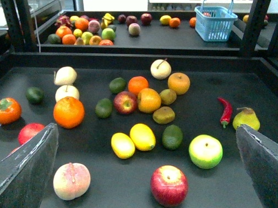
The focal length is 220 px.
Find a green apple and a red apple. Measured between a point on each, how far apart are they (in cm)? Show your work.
Green apple: pixel (205, 151), depth ≈ 55.4 cm
Red apple: pixel (169, 185), depth ≈ 47.0 cm
Difference in the image plane ≈ 11.7 cm
Depth difference = 55.4 − 47.0 = 8.4 cm
Total distance = √(difference in the image plane² + depth difference²) = √(11.7² + 8.4²) = 14.4 cm
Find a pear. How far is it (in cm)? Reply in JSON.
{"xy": [247, 118], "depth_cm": 65.7}
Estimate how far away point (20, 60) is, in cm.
106.7
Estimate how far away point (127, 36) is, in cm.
149.6
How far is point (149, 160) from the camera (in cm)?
59.7
